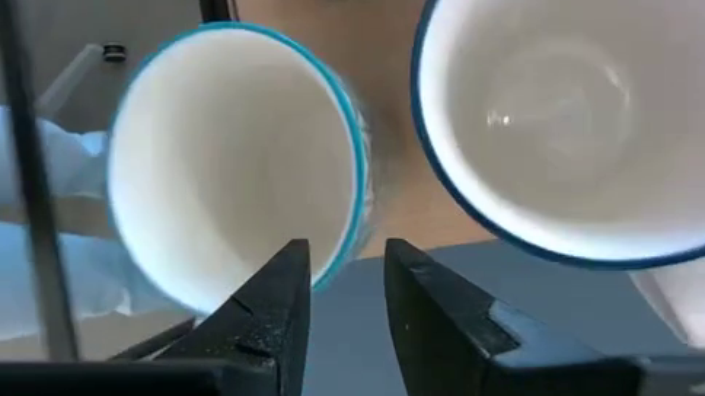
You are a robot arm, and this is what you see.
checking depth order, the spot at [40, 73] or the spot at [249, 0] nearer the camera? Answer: Should be the spot at [249, 0].
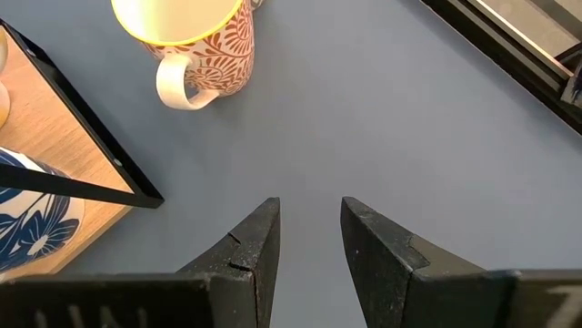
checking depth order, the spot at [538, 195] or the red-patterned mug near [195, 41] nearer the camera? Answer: Should be the red-patterned mug near [195, 41].
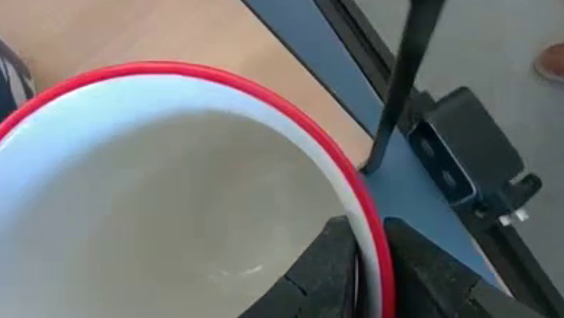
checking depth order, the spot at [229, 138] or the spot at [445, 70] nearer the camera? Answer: Should be the spot at [229, 138].
